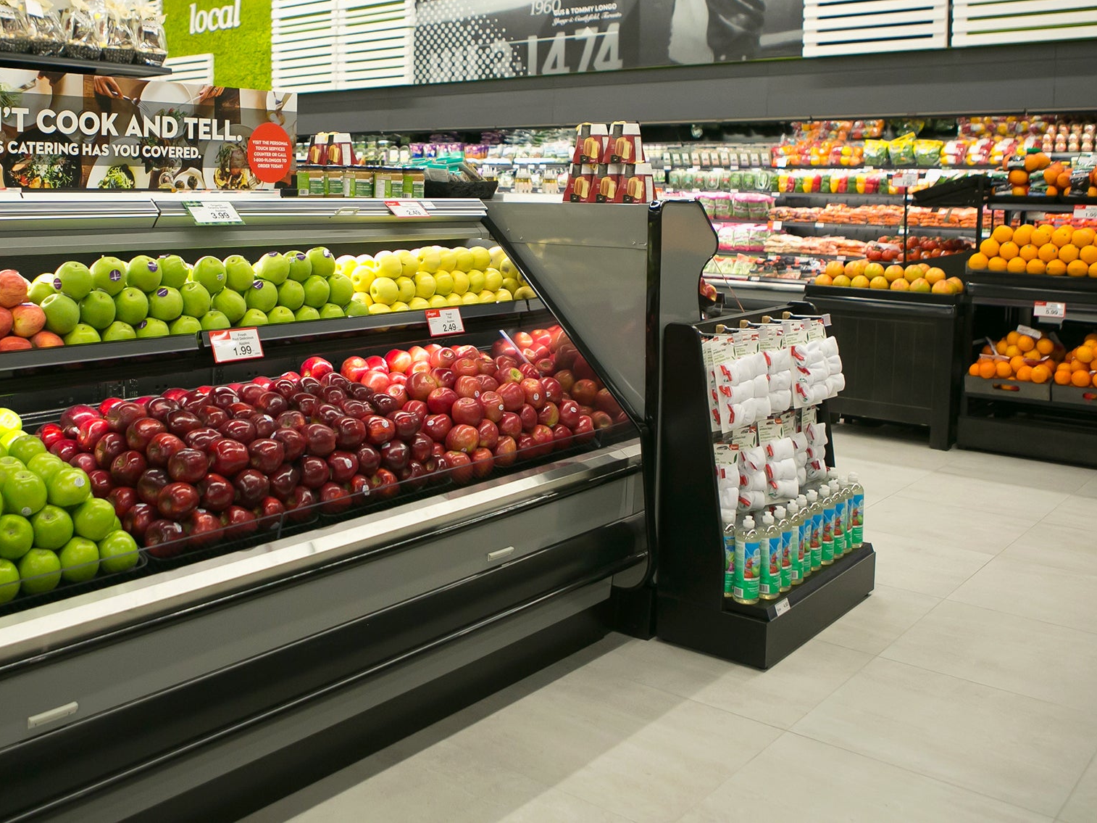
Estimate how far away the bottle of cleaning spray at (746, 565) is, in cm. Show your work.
Opposite edges: (750, 515), (745, 604)
Real span ≈ 28.2 cm
Span in pixels = sqrt((750 - 745)^2 + (604 - 515)^2) = 89 px
Focal length ≈ 1020 px
Depth = focal length * real span / span in pixels = 1020 * 28.2 / 89 = 323.2 cm
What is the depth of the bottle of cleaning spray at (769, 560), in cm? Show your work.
Opposite edges: (771, 510), (770, 599)
Real span ≈ 28.9 cm
Span in pixels = sqrt((771 - 770)^2 + (599 - 510)^2) = 89 px
Depth = focal length * real span / span in pixels = 1020 * 28.9 / 89 = 331.2 cm
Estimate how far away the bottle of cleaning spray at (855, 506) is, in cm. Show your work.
Opposite edges: (856, 475), (856, 548)
Real span ≈ 27.5 cm
Span in pixels = 548 - 475 = 73 px
Depth = focal length * real span / span in pixels = 1020 * 27.5 / 73 = 384.2 cm
